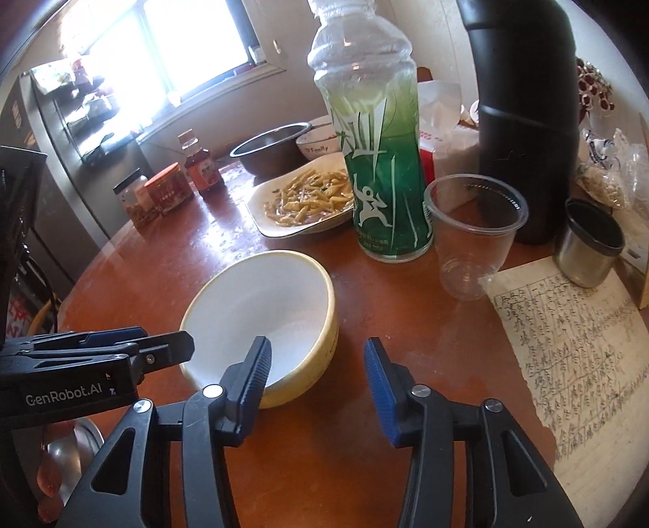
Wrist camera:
distance camera to the yellow bowl at pixel (259, 321) = 7 inches.
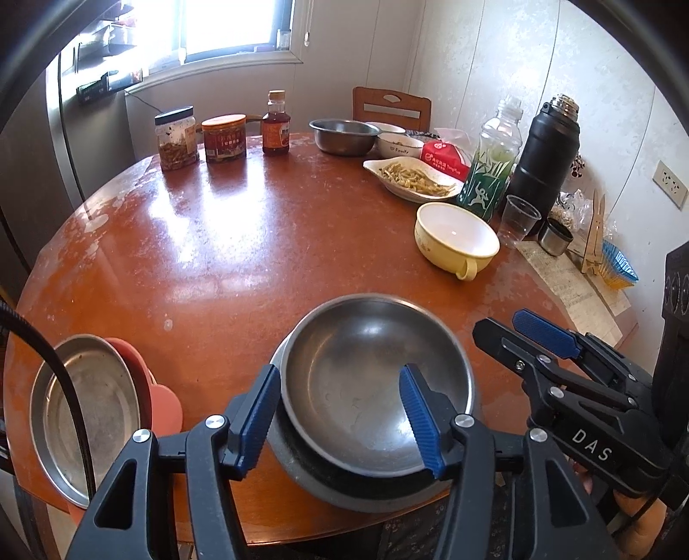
distance camera to the wider steel dish at pixel (297, 470) = 5 inches.
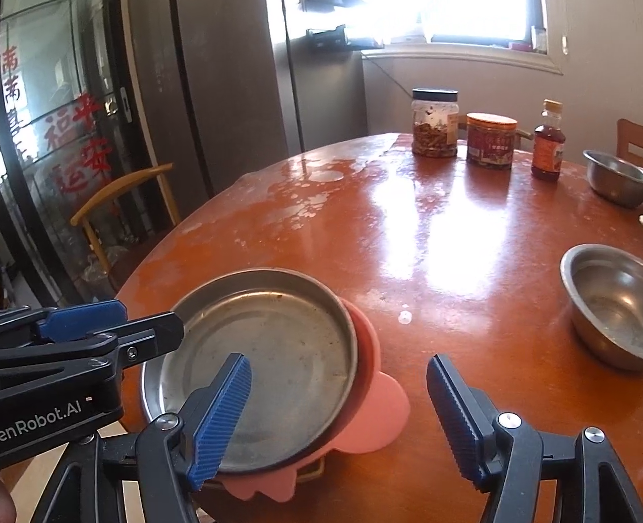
distance camera to the table at pixel (449, 254) = 12 inches.
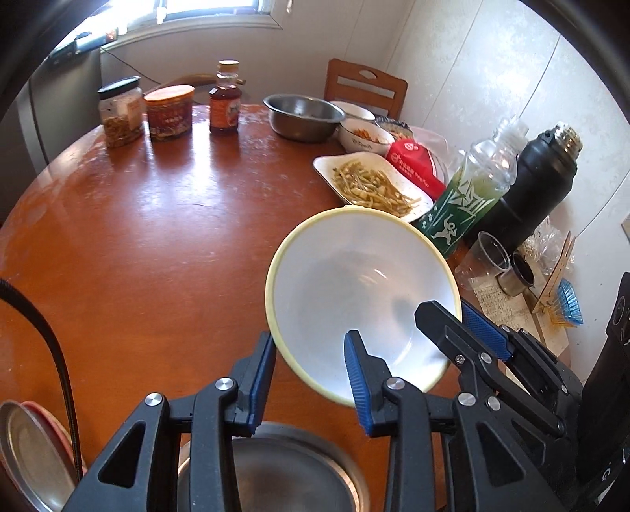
distance camera to the spot at pixel (188, 277) = 9 inches.
